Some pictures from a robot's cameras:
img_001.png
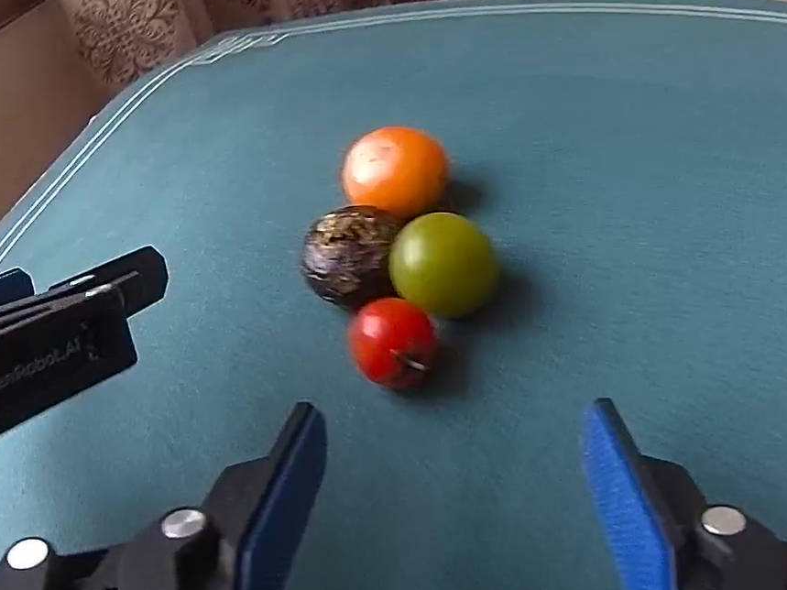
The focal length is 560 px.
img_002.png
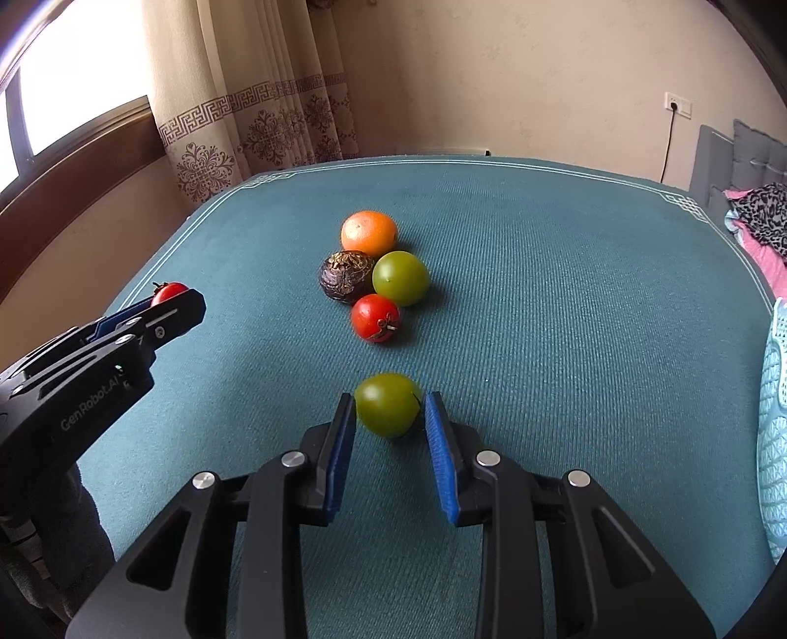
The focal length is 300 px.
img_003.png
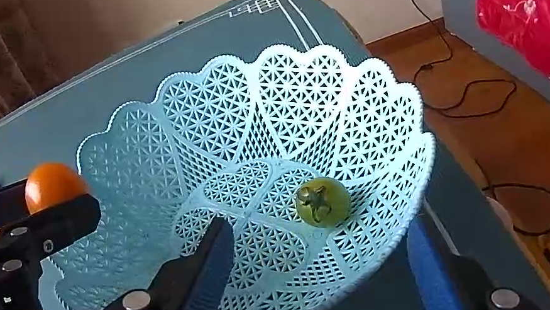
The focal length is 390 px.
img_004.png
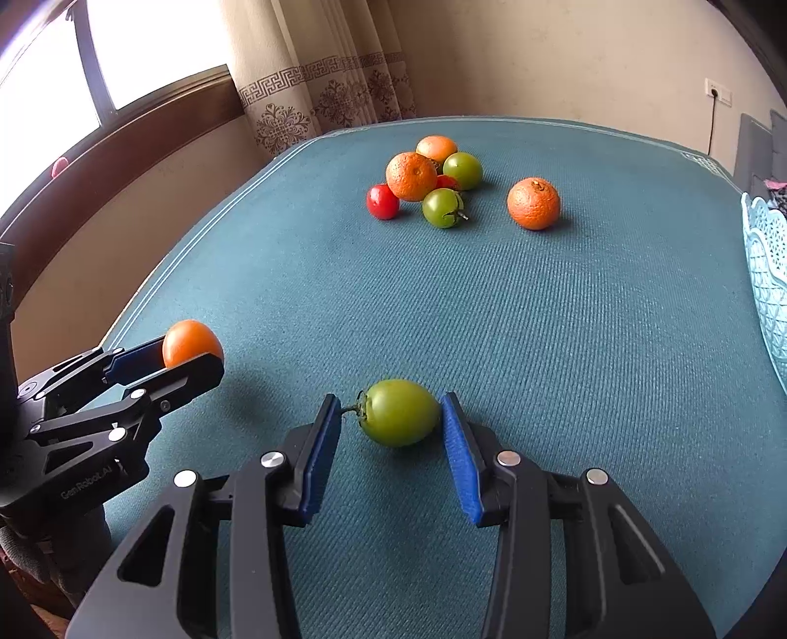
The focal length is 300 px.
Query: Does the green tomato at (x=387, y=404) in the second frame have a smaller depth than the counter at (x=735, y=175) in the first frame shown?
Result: yes
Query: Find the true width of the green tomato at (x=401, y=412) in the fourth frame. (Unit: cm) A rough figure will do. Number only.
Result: 3
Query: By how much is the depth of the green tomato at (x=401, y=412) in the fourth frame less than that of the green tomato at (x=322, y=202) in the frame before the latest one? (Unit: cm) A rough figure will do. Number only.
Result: 9
